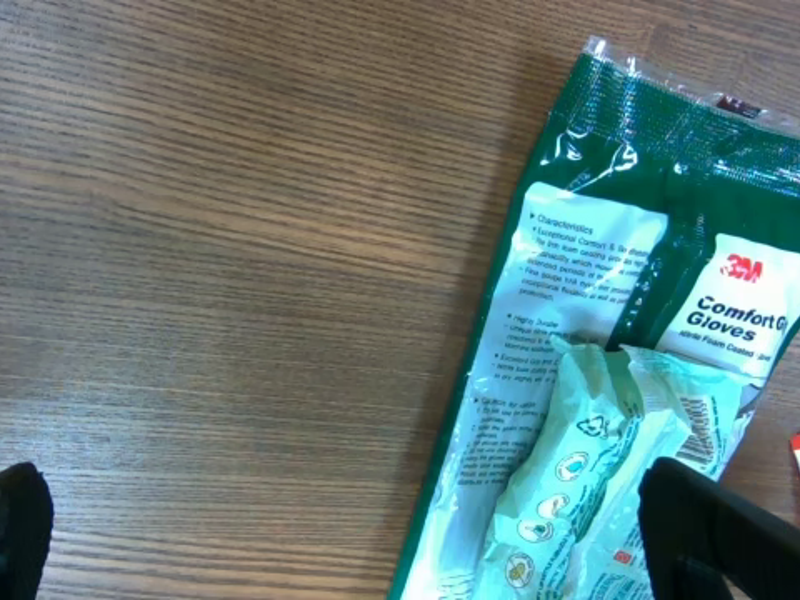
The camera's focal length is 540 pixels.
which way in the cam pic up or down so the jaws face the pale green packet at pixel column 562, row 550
down
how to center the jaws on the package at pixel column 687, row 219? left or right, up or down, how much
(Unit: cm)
right 11, then up 2
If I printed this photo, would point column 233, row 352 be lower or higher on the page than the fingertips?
higher
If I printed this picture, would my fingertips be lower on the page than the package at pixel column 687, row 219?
yes
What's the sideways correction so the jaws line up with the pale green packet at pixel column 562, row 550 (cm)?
right 8
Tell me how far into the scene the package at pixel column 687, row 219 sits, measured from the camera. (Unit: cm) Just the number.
18
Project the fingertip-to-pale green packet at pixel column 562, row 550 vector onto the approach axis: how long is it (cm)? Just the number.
7
